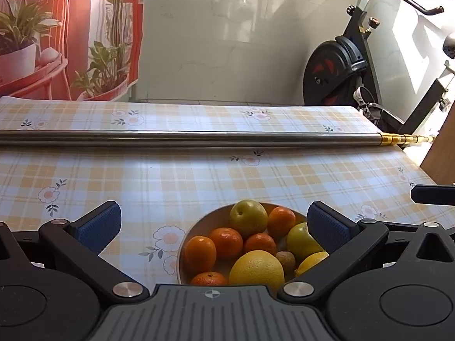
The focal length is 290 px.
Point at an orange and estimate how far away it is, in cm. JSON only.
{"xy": [199, 250], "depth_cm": 27.1}
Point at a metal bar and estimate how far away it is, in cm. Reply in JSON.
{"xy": [219, 136], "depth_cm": 47.8}
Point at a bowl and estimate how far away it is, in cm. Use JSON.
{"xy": [215, 219], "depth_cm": 33.3}
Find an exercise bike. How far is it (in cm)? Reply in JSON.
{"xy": [339, 73], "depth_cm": 128.6}
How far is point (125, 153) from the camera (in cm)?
44.1
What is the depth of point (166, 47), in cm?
143.0
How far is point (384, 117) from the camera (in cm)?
104.5
